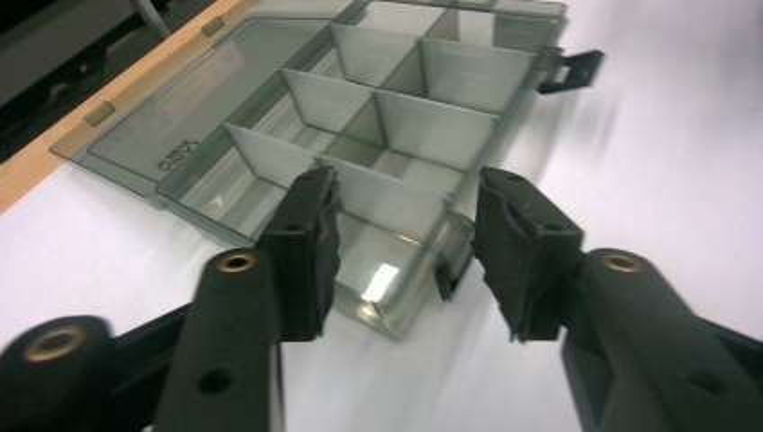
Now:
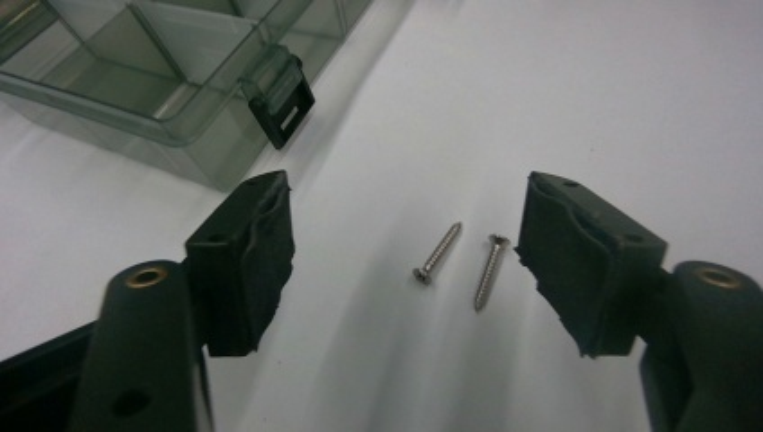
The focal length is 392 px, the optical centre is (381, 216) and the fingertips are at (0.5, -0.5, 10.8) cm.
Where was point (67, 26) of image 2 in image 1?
[243, 156]
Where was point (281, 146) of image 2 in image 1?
[448, 296]
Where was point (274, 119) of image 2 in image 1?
[450, 277]
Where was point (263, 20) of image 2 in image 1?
[451, 194]
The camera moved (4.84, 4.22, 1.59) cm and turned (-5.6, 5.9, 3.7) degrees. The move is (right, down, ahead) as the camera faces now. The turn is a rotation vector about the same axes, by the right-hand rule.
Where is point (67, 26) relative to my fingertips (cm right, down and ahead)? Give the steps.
Same point in image 1: (243, 156)
Lens distortion: small
With the camera's turn undone = (243, 156) rotated by (5.6, -5.9, -3.7) degrees = (187, 124)
Parallax in x = 187 − 67 = 120 px
Pixels from centre = 187 − 381 = -194 px
Depth = (focal length × move right − pixels from centre × move ahead) ÷ parallax = (392 × 4.84 − (-194) × 1.59) ÷ 120 = (1897.28 − (-308.46)) ÷ 120 = 2205.74 ÷ 120 = 18.4 cm
Right of the camera ≈ -14.9 cm
Down from the camera ≈ -9.0 cm
Offset = (right, down, depth) − fingertips = (-14.9, -9.0, 18.4) − (0.5, -0.5, 10.8) = (-15.4, -8.5, 7.6) cm
Between the fingers? no
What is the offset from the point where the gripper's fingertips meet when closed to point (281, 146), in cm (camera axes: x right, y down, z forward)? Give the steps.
Same point in image 1: (448, 296)
Lens distortion: small
With the camera's turn undone = (448, 296) rotated by (5.6, -5.9, -3.7) degrees = (410, 253)
Parallax in x = 410 − 281 = 129 px
Pixels from centre = 410 − 381 = 29 px
Depth = (focal length × move right − pixels from centre × move ahead) ÷ parallax = (392 × 4.84 − 29 × 1.59) ÷ 129 = (1897.28 − 46.11) ÷ 129 = 1851.17 ÷ 129 = 14.4 cm
Right of the camera = (x − centre x) × depth ÷ focal length = (281 − 381) × 14.4 ÷ 392 = -3.7 cm
Down from the camera = (y − centre y) × depth ÷ focal length = (146 − 216) × 14.4 ÷ 392 = -2.6 cm
Offset = (right, down, depth) − fingertips = (-3.7, -2.6, 14.4) − (0.5, -0.5, 10.8) = (-4.2, -2.1, 3.6) cm
Between the fingers? no
